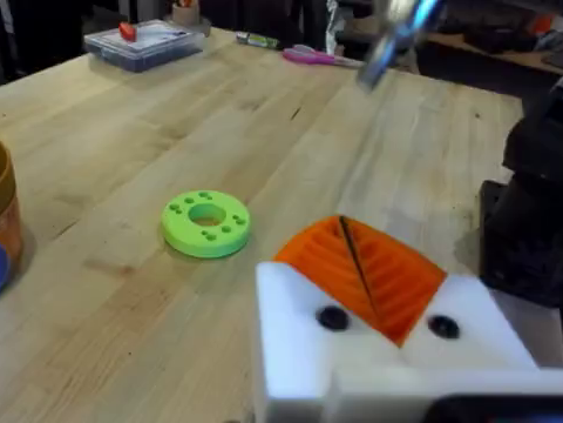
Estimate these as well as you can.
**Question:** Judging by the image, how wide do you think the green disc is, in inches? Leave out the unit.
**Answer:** 3

